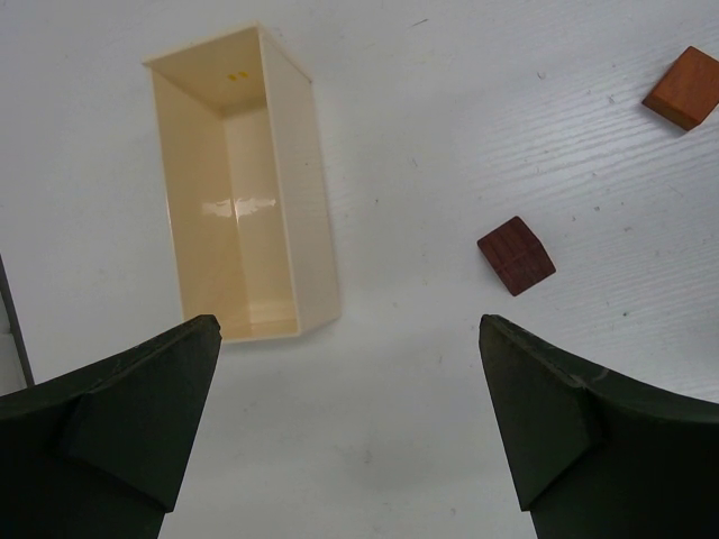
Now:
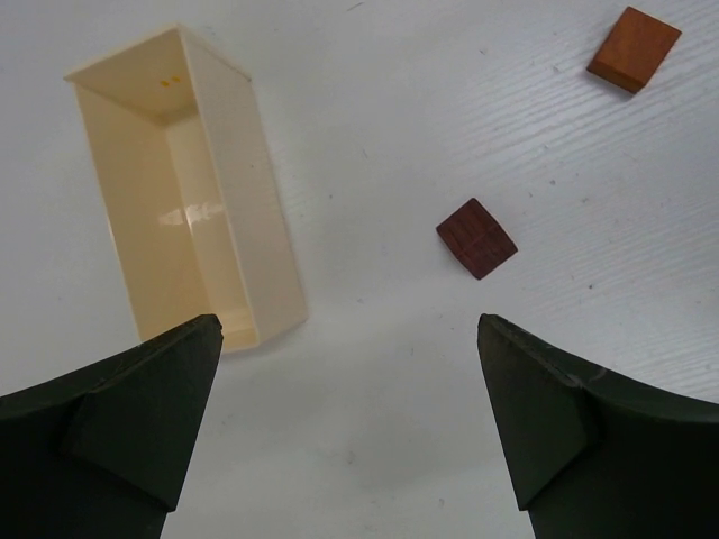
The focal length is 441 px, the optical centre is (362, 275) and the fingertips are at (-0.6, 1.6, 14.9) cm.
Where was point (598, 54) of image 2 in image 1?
[655, 89]
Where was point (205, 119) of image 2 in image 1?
[272, 115]
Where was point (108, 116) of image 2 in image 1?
[177, 103]
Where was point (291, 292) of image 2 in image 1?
[330, 289]
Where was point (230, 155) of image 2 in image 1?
[290, 152]
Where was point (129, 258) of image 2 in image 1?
[182, 242]
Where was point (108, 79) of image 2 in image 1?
[182, 68]
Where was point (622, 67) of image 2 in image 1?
[679, 104]
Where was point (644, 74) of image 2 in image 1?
[699, 113]
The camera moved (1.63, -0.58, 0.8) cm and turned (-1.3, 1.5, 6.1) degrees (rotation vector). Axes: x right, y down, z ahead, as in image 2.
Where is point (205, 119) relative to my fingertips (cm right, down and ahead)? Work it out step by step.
In image 1: (272, 115)
Lens distortion: small
Corrected for the turn = (272, 115) rotated by (1.3, -1.5, -6.1) degrees = (242, 114)
Shift in x = 242 - 205 = 37 px
Pixels from centre = 242 - 362 = -120 px
Depth = (focal length * move right - pixels from centre * move ahead) / shift = (441 * 1.63 - (-120) * 0.8) / 37 = (718.83 - (-96)) / 37 = 814.83 / 37 = 22.0 cm
Right of the camera = (x - centre x) * depth / focal length = (205 - 362) * 22.0 / 441 = -7.8 cm
Down from the camera = (y - centre y) * depth / focal length = (119 - 275) * 22.0 / 441 = -7.8 cm
Offset = (right, down, depth) - fingertips = (-7.8, -7.8, 22.0) - (-0.6, 1.6, 14.9) = (-7.2, -9.4, 7.1) cm
Is that point where the fingertips would close? no
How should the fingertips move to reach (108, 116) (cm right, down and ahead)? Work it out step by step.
In image 1: (177, 103)
Lens distortion: small
Corrected for the turn = (177, 103) rotated by (1.3, -1.5, -6.1) degrees = (143, 111)
Shift in x = 143 - 108 = 35 px
Pixels from centre = 143 - 362 = -219 px
Depth = (focal length * move right - pixels from centre * move ahead) / shift = (441 * 1.63 - (-219) * 0.8) / 35 = (718.83 - (-175.2)) / 35 = 894.03 / 35 = 25.5 cm
Right of the camera ~ -14.9 cm
Down from the camera ~ -9.4 cm
Offset = (right, down, depth) - fingertips = (-14.9, -9.4, 25.5) - (-0.6, 1.6, 14.9) = (-14.3, -11.0, 10.6) cm
Is that point where the fingertips would close? no
